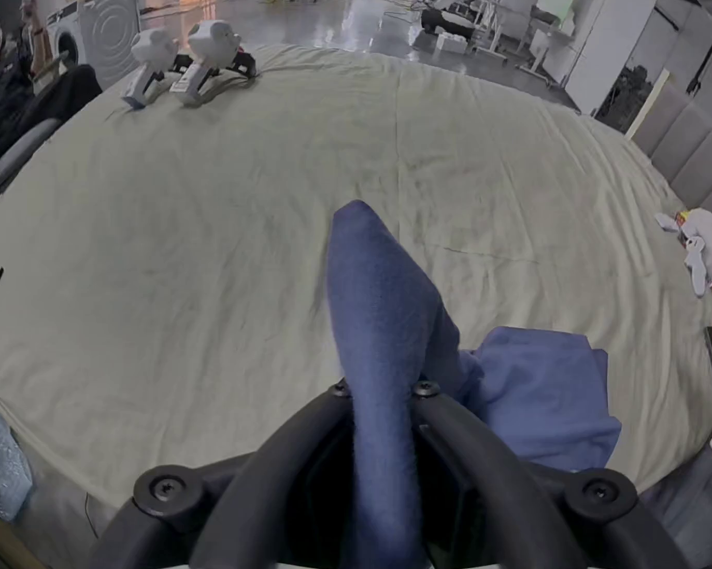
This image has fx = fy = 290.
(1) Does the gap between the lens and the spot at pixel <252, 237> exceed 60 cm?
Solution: Nope.
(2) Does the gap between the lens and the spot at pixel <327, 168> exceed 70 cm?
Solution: Nope.
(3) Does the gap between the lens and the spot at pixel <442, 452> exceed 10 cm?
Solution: Nope.
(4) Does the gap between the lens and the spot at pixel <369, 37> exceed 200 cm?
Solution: Yep.
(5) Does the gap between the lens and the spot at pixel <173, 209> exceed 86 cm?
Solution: Nope.
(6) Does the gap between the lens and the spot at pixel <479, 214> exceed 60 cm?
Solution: Nope.
